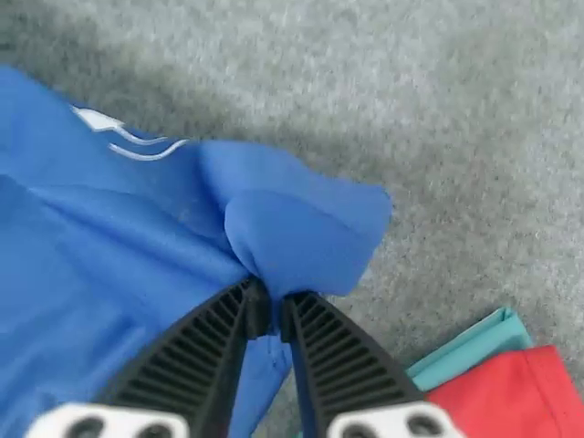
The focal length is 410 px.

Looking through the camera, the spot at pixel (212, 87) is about 233 mm away.
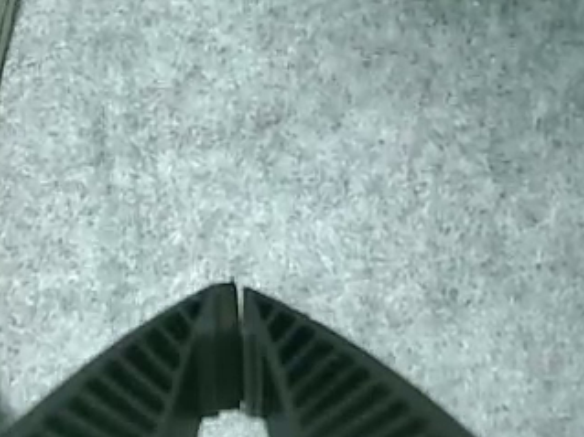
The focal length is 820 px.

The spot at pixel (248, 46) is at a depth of 203 mm.
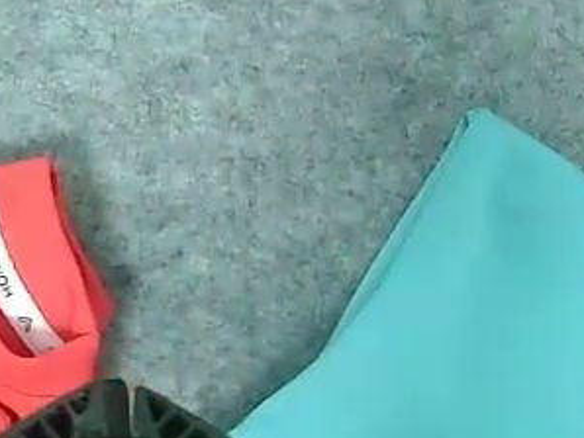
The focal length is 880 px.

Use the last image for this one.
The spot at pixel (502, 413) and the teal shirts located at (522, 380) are 11 mm apart.
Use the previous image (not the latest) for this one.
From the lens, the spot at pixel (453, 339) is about 220 mm away.
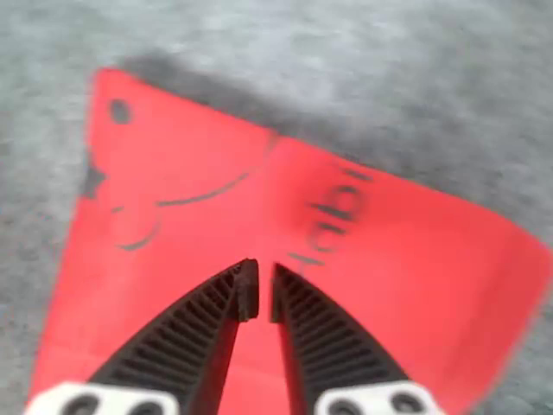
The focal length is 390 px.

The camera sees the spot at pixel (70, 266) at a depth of 166 mm.
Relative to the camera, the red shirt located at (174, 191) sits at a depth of 155 mm.
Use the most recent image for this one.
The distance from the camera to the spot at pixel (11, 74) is 142 mm.
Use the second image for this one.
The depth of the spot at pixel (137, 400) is 105 mm.
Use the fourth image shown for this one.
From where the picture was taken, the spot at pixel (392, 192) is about 156 mm away.
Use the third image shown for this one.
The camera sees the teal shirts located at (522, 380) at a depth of 259 mm.
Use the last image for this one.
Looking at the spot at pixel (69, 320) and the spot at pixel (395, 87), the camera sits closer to the spot at pixel (395, 87).
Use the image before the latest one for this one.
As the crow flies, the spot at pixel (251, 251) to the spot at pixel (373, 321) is 50 mm.
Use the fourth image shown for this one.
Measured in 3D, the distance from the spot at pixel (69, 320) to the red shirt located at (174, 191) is 76 mm.
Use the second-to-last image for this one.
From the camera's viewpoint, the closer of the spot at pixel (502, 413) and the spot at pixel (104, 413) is the spot at pixel (104, 413).
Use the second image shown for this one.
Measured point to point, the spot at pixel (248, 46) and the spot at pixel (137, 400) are 118 mm apart.
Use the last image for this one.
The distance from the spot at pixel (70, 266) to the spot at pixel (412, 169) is 147 mm.
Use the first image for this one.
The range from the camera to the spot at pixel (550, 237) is 277 mm.
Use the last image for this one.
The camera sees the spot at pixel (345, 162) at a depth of 152 mm.
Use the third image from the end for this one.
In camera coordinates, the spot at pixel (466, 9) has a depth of 198 mm.
